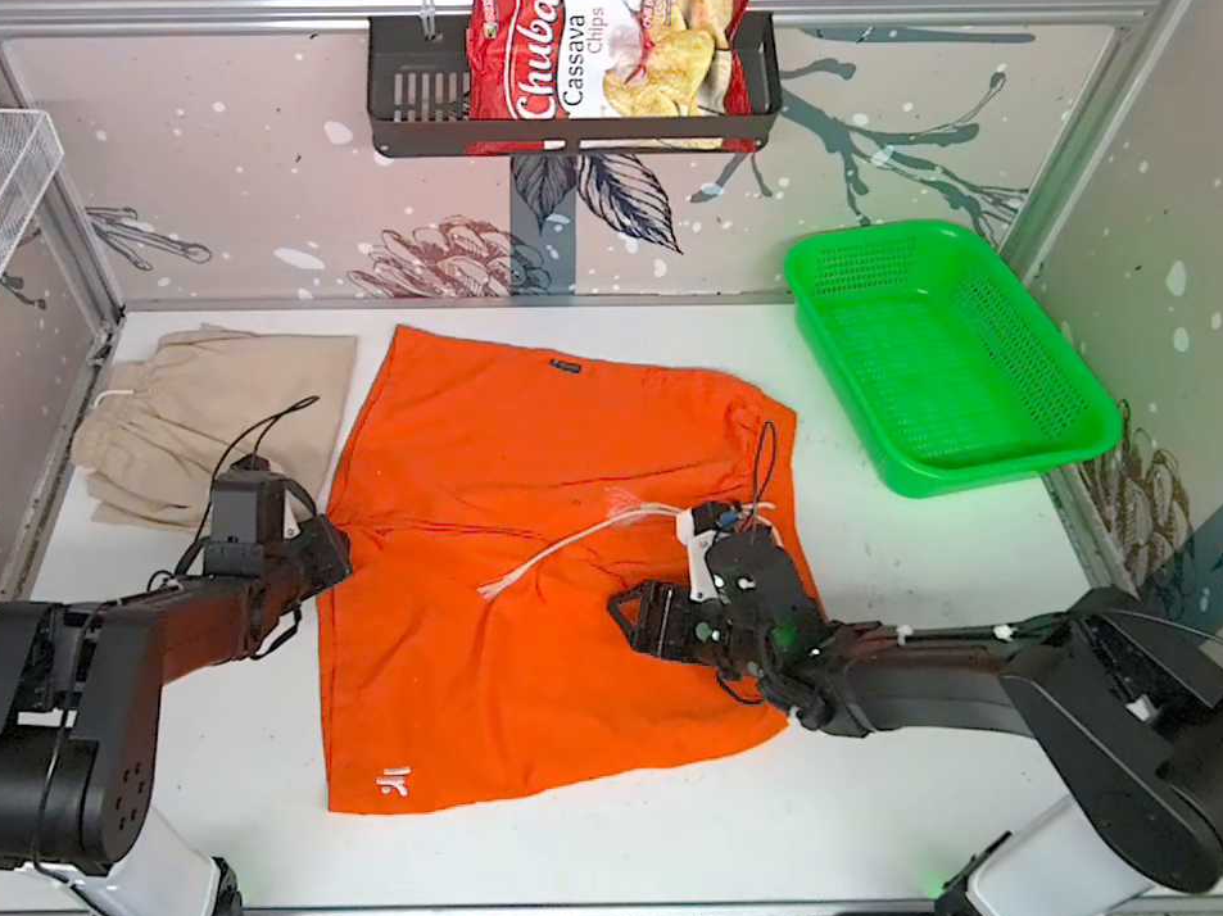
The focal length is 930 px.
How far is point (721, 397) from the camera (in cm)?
109.8
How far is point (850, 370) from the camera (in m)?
1.037
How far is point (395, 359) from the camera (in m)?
1.169
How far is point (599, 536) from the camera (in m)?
0.987
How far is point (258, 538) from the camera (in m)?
0.777
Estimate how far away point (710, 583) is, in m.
0.753
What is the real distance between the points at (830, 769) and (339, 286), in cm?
82.0
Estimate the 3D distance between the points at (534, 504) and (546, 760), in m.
0.268
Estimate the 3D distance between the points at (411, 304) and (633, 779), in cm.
66.7
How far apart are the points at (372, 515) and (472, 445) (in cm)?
14.2
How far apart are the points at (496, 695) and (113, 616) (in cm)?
46.0
